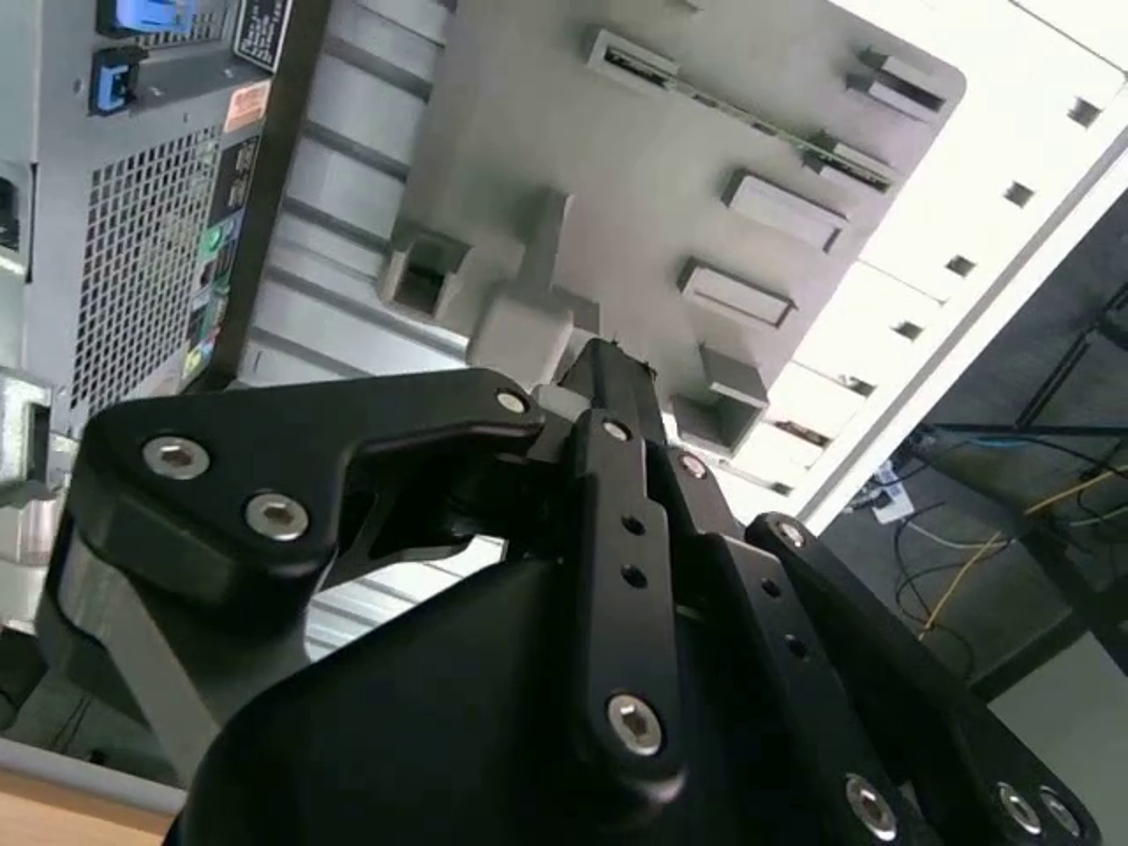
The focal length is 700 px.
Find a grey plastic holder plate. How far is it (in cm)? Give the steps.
Pixel: (522, 118)
Edges: (430, 101), (868, 236)
Size in the image = sqrt((868 - 430)^2 + (236 - 101)^2) = 458 px
Actual size: about 21.6 cm
Distance = focal length * actual size / size in the image = 700 * 21.6 / 458 = 33.0 cm
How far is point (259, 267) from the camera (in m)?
0.347
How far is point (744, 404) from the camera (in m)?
0.361
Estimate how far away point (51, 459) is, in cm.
24.4
